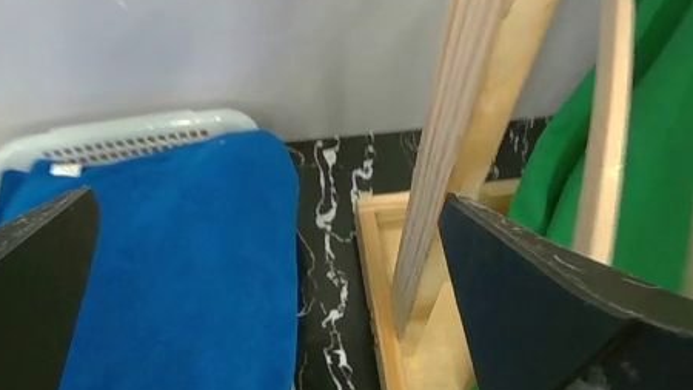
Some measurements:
The lateral move that lines the hand up with the blue towel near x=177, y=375 is 7 cm left.
The gripper's remaining advance to be level with the blue towel is 6 cm.
